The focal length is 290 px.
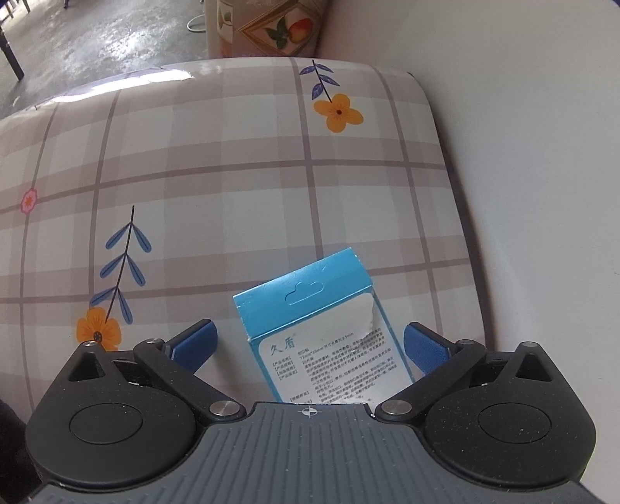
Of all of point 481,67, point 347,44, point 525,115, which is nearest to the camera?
point 525,115

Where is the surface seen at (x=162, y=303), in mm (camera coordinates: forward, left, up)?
(148, 84, -27)

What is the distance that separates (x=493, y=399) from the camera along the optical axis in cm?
5.4

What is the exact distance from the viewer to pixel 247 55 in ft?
1.416

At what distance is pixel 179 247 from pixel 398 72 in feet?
0.766

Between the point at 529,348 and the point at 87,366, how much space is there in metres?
0.146

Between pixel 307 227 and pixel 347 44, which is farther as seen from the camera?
pixel 347 44

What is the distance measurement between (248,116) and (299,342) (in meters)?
0.147

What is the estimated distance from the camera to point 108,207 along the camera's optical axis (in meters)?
0.152

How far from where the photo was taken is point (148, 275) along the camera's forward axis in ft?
0.492

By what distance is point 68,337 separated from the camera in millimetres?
130

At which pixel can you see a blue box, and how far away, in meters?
[316, 330], 0.139 meters

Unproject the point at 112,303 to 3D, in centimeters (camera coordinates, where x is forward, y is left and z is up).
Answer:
(14.2, 11.8, -2.8)

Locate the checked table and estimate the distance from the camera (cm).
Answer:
(233, 175), 17.0 cm

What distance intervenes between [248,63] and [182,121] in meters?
0.076

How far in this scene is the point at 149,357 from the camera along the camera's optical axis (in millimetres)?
76

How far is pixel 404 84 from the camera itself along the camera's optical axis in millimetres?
210

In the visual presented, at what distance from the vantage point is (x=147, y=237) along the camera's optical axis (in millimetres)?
154

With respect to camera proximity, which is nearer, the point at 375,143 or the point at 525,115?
the point at 525,115
